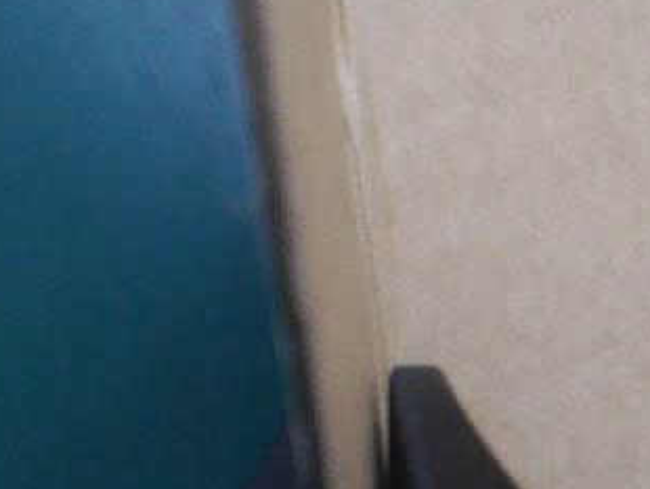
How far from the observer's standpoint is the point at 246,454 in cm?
24.3

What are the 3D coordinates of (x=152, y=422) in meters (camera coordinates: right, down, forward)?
(-0.039, 0.041, 0.243)

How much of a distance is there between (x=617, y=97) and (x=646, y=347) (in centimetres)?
5.8

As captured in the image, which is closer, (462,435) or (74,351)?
(462,435)

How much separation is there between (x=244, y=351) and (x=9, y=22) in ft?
0.304

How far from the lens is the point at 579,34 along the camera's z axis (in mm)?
235

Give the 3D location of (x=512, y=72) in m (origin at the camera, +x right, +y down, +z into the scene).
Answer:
(0.043, -0.040, 0.235)

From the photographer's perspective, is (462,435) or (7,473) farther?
(7,473)

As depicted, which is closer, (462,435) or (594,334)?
(462,435)

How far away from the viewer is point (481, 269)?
9.24 inches

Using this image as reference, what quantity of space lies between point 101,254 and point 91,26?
53 mm

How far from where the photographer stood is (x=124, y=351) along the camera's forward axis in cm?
24.2

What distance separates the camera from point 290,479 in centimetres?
9.2

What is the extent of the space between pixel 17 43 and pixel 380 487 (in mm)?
164

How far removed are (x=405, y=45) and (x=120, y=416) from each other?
10.7cm

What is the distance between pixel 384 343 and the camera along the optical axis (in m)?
0.236

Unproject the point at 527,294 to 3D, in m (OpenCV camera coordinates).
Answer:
(0.046, 0.011, 0.235)

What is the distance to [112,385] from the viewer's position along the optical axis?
9.57 inches

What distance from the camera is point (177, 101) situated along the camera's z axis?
23.8 centimetres

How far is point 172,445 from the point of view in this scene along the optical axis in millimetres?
244
